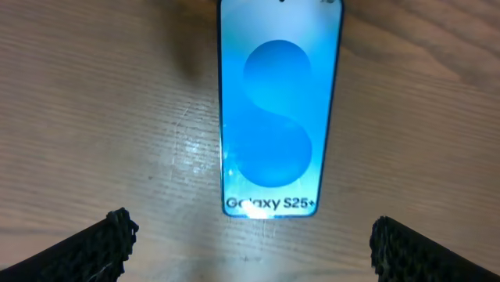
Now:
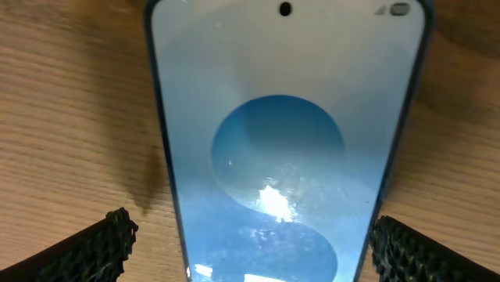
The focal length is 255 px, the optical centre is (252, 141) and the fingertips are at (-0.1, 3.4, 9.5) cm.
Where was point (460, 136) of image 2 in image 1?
[370, 68]
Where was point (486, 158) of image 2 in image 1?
[383, 81]
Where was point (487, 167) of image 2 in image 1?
[385, 86]
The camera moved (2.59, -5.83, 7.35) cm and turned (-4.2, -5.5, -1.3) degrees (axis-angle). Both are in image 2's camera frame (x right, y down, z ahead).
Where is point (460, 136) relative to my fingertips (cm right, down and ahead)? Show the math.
Same point in image 1: (370, 68)
Lens distortion: small
Corrected for the turn = (370, 68) rotated by (4.2, 5.5, 1.3) degrees = (407, 46)
Disparity in y = 46 - 136 = -90 px
Pixels from centre = 46 - 141 = -95 px
Depth = (focal length * move down - pixels from centre * move ahead) / disparity = (255 * (-5.83) - (-95) * 7.35) / (-90) = (-1486.65 - (-698.25)) / (-90) = -788.4 / (-90) = 8.8 cm
Right of the camera = (x - centre x) * depth / focal length = (460 - 252) * 8.8 / 255 = 7.2 cm
Down from the camera = (y - centre y) * depth / focal length = (136 - 141) * 8.8 / 255 = -0.2 cm
Offset = (right, down, depth) - fingertips = (7.2, -0.2, 8.8) - (-0.1, 3.4, 9.5) = (7.3, -3.6, -0.7) cm
Between the fingers? no
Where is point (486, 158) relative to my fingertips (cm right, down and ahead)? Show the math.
Same point in image 1: (383, 81)
Lens distortion: small
Corrected for the turn = (383, 81) rotated by (4.2, 5.5, 1.3) degrees = (421, 60)
Disparity in y = 60 - 158 = -98 px
Pixels from centre = 60 - 141 = -81 px
Depth = (focal length * move down - pixels from centre * move ahead) / disparity = (255 * (-5.83) - (-81) * 7.35) / (-98) = (-1486.65 - (-595.35)) / (-98) = -891.3 / (-98) = 9.1 cm
Right of the camera = (x - centre x) * depth / focal length = (486 - 252) * 9.1 / 255 = 8.4 cm
Down from the camera = (y - centre y) * depth / focal length = (158 - 141) * 9.1 / 255 = 0.6 cm
Offset = (right, down, depth) - fingertips = (8.4, 0.6, 9.1) - (-0.1, 3.4, 9.5) = (8.5, -2.8, -0.4) cm
Between the fingers? no
